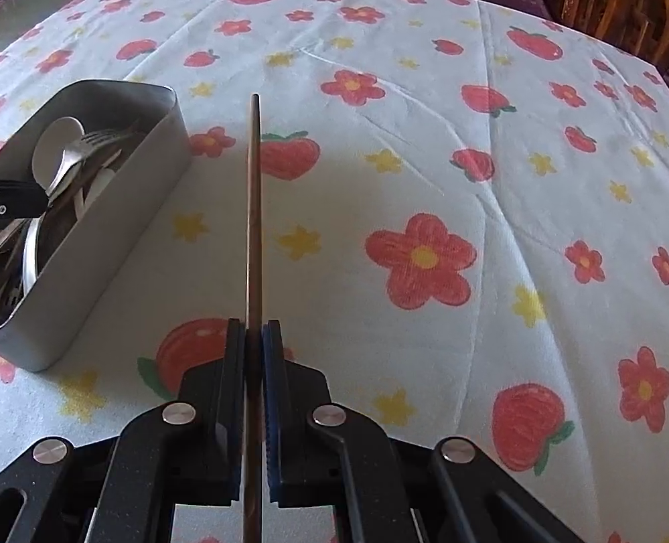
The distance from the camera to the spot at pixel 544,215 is 27 cm.
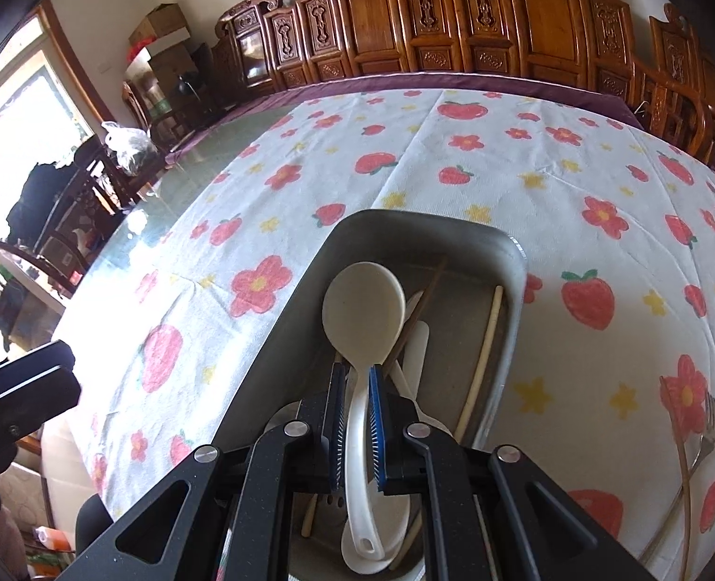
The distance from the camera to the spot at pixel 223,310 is 25 cm.
